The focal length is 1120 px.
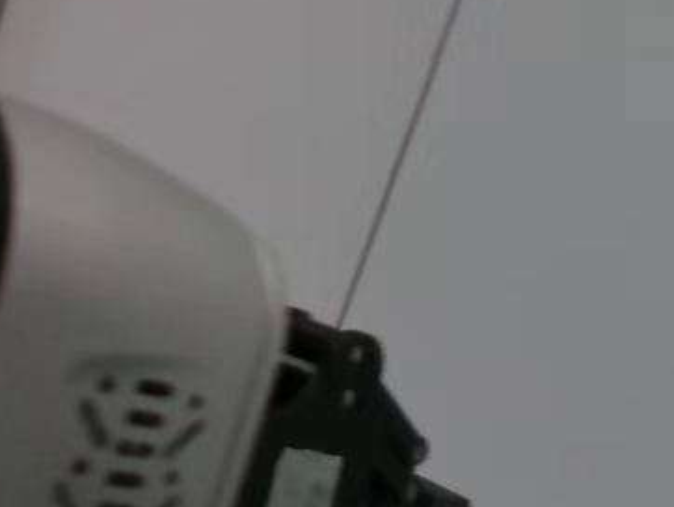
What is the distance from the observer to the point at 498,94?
0.542m

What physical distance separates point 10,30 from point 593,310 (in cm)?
50.1

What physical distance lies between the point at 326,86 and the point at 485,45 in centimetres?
9.8

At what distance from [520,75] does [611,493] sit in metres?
0.194

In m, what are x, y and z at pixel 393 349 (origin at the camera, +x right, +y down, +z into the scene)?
(0.029, 0.048, 0.567)

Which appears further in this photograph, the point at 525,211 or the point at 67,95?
the point at 67,95

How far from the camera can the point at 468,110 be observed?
0.552m

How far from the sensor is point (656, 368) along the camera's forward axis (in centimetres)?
47.9

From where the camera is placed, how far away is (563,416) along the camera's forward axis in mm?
503

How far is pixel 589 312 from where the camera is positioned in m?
0.500

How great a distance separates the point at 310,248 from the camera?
0.616 meters

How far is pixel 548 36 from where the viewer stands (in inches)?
20.73

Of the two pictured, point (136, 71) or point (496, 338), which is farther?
point (136, 71)

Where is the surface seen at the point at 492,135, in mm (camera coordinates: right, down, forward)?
(74, -56, 543)

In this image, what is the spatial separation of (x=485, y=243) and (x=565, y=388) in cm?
8.0

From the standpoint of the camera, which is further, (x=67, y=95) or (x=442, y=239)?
(x=67, y=95)

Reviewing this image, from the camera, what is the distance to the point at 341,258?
601 millimetres

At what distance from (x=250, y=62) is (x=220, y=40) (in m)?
0.029

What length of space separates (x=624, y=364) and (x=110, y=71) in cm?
39.6

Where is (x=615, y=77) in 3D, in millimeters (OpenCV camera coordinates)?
(121, -77, 504)

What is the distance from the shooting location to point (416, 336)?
1.834 ft
